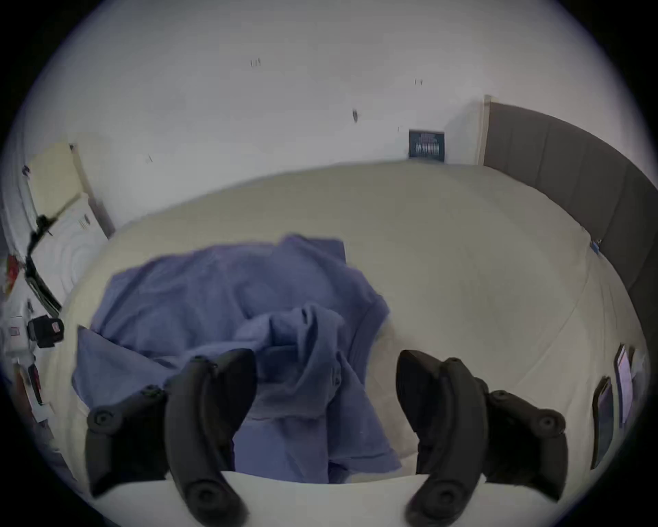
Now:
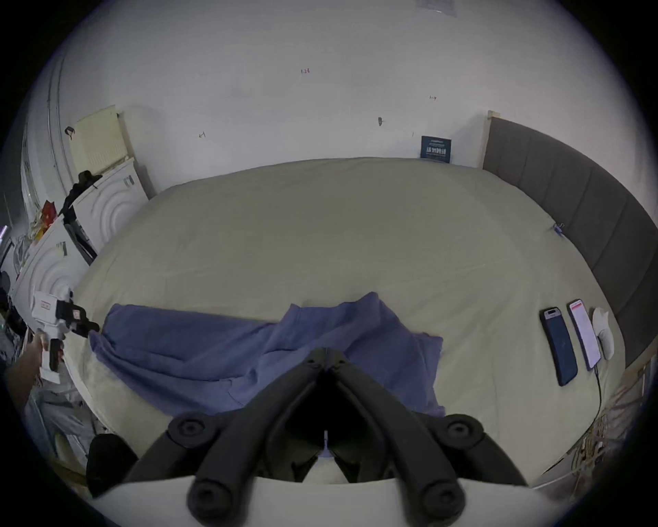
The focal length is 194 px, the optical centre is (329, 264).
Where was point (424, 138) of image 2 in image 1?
[411, 133]
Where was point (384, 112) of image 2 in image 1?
[358, 104]
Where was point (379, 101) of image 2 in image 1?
[351, 91]
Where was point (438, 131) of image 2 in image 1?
[428, 124]
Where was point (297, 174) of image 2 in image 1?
[249, 198]
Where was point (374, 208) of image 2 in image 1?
[354, 258]
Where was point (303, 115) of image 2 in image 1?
[258, 119]
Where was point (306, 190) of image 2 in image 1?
[251, 226]
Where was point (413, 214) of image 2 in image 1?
[423, 263]
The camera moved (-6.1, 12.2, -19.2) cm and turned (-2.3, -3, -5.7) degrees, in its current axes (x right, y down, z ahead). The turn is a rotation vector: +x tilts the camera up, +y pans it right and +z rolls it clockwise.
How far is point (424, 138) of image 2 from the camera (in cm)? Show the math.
In image 1: (411, 133)
Lens distortion: too large to triangulate
Depth ≈ 79.5 cm
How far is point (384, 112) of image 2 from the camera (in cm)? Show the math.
In image 1: (358, 104)
Lens distortion: too large to triangulate
Depth ≈ 73.2 cm
